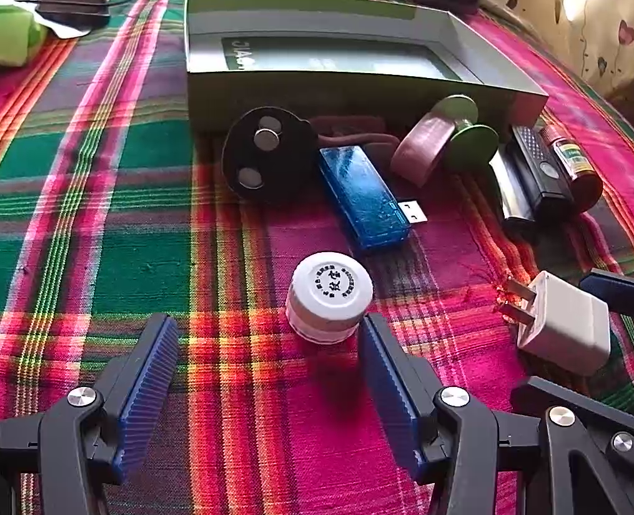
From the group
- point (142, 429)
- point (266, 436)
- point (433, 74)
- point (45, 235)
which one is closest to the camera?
point (142, 429)

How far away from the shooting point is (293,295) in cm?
11.9

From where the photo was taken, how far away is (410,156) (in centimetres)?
17.0

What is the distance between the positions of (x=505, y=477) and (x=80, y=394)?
0.132m

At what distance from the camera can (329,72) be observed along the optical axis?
16.8 centimetres

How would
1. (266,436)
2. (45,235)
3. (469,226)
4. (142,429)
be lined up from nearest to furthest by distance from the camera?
(142,429)
(266,436)
(45,235)
(469,226)

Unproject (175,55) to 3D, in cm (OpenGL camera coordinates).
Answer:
(-9.8, 14.3, -23.2)

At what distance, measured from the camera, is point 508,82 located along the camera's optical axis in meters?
0.251

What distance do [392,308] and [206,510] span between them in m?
0.095

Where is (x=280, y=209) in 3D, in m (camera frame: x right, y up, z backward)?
(-0.015, 0.020, -0.161)

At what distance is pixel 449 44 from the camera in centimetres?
30.5

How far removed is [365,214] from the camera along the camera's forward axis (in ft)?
0.485

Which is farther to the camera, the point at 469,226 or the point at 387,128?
the point at 387,128

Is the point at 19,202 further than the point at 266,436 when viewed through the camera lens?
Yes

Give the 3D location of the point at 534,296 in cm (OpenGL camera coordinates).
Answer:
(9.1, -1.8, -14.1)

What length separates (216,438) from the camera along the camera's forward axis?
0.104 m

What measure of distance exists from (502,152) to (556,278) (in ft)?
0.315

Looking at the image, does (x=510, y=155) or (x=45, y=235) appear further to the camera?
(x=510, y=155)

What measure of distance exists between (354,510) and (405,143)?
151 mm

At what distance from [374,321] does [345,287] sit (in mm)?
16

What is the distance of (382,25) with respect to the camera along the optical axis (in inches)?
11.44

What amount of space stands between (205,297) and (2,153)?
15.1 centimetres

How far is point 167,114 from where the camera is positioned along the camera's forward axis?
0.188 m
